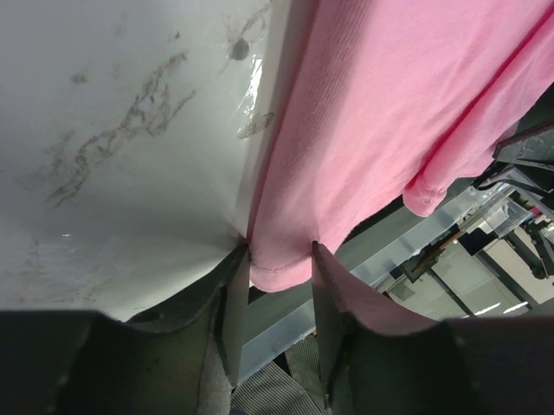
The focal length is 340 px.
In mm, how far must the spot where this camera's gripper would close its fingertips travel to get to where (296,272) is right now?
22

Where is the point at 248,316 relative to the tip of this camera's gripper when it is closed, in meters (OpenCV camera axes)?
(-0.024, 0.062, 0.104)

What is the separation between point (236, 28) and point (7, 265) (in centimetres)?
7.1

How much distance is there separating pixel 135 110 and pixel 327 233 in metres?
0.11

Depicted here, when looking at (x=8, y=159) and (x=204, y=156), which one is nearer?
(x=8, y=159)

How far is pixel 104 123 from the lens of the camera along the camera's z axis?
0.203 feet

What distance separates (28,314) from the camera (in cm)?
3.4

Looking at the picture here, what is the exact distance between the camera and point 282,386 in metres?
0.93

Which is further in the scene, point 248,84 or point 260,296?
point 260,296

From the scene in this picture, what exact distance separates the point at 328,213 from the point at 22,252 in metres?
0.10

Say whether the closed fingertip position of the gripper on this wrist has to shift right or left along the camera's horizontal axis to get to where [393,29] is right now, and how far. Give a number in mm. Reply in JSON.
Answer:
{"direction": "right", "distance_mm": 30}

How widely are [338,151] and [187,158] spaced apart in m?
0.05

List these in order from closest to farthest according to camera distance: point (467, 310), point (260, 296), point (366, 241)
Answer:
point (260, 296) → point (366, 241) → point (467, 310)

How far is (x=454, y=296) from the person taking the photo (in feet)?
13.09

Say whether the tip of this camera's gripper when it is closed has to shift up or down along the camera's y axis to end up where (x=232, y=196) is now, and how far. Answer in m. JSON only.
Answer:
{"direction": "up", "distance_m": 0.023}

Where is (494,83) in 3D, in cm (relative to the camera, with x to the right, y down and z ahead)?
(9.9, -5.9, 15.6)

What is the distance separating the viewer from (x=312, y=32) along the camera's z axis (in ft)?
0.24

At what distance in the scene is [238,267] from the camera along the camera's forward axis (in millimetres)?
115

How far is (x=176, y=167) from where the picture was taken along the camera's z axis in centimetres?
8.3

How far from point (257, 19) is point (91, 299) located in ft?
0.31

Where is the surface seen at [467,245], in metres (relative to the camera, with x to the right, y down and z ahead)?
(1.916, 0.385, 3.491)

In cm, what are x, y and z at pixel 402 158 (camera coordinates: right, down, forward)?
(6.0, -2.5, 16.8)

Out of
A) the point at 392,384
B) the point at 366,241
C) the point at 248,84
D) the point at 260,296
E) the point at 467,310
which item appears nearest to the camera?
the point at 392,384

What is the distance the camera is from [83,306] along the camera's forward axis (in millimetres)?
107

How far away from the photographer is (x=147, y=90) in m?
0.06

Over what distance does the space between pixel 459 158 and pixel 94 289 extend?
0.18 m

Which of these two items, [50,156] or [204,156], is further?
[204,156]
